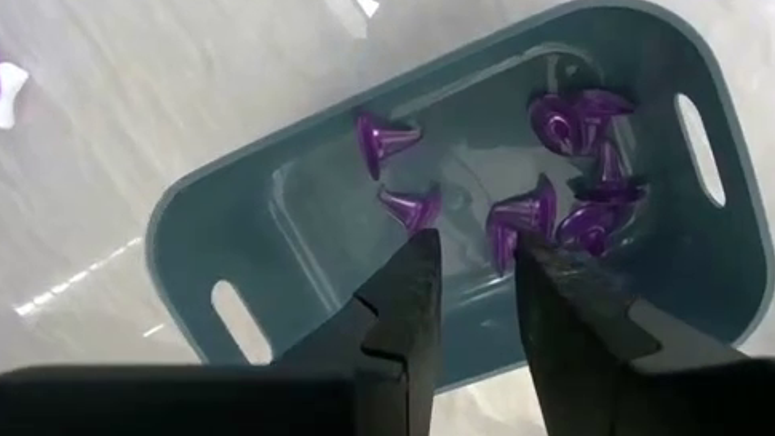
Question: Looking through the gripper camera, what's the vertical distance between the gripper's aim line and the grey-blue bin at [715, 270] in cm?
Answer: 2.3 cm down

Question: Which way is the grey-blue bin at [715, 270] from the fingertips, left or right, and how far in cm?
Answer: 6.8 cm to the right

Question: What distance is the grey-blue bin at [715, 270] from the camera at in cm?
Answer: about 14.8 cm

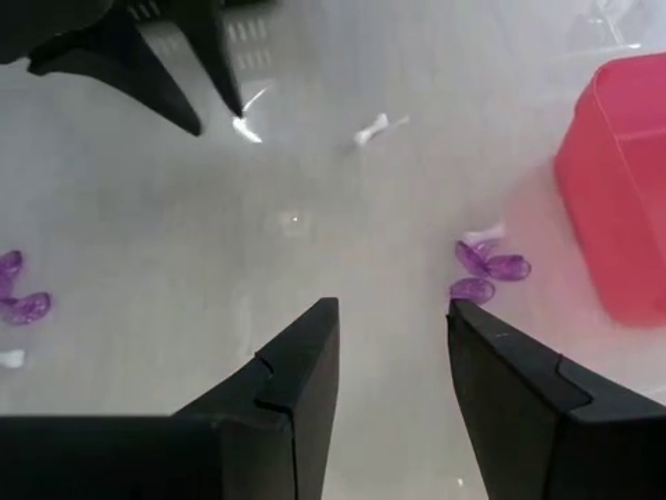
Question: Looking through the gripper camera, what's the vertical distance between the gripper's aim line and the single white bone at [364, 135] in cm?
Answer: 2.3 cm up

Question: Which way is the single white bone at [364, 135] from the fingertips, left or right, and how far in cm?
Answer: 0.9 cm to the left

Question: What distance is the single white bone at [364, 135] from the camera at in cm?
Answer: about 27.3 cm

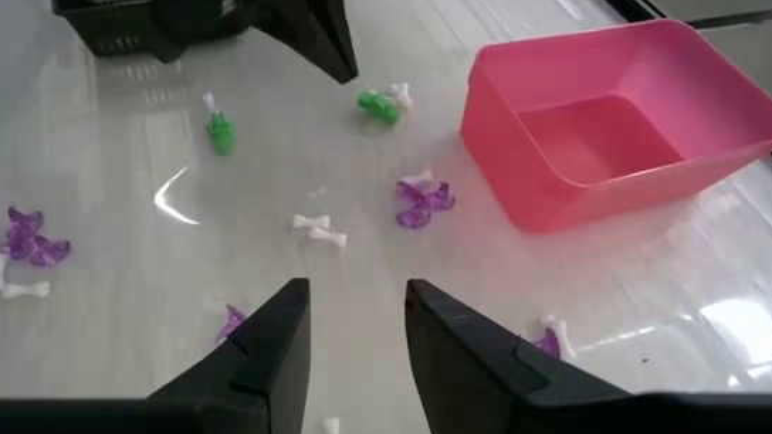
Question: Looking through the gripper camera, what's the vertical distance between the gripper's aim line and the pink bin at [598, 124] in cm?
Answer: 0.2 cm up

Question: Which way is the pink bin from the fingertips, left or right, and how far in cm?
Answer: 21.2 cm to the right

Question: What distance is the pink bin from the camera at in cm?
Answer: about 37.7 cm

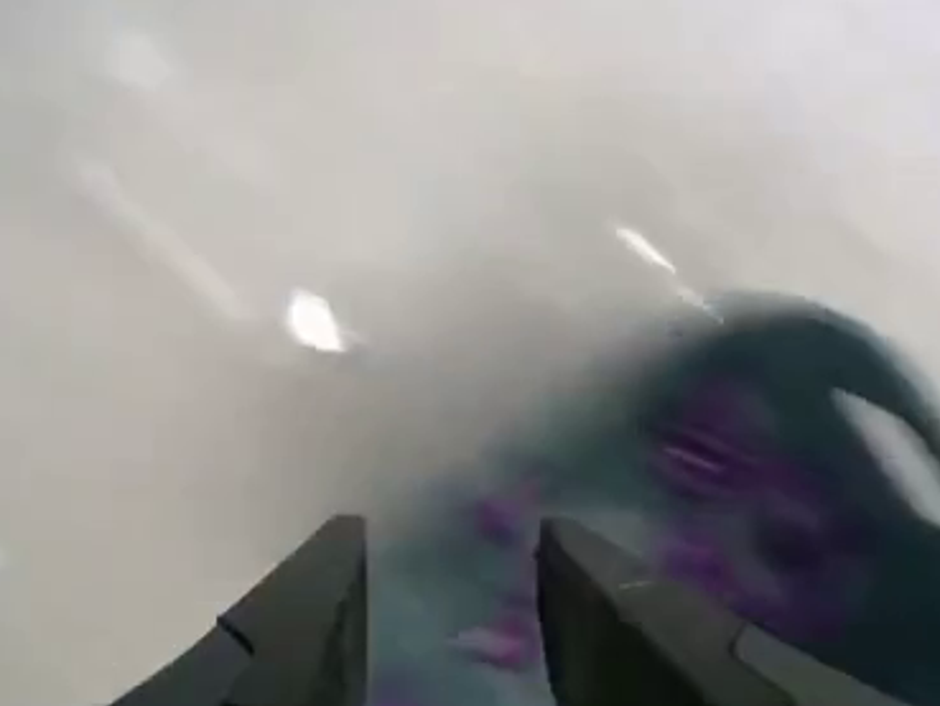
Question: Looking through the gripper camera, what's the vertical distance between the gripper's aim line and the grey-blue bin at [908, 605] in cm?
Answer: 4.1 cm down

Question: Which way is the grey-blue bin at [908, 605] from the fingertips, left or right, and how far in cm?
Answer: 9.8 cm to the right

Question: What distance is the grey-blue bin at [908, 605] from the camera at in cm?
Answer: about 17.4 cm

